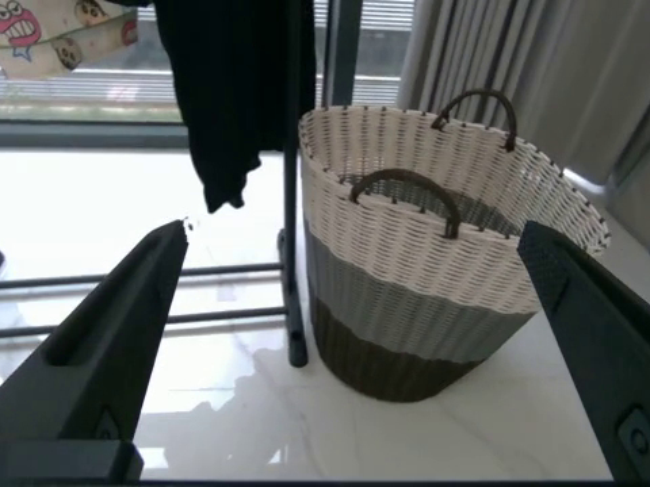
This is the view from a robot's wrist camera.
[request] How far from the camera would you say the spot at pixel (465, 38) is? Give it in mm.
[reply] 1200 mm
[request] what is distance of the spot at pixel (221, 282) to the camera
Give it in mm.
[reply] 1098 mm
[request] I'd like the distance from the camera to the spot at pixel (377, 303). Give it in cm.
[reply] 73.6 cm
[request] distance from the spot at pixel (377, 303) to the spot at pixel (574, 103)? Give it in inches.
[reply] 43.9 in
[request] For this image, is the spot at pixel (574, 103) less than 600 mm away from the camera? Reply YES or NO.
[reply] NO
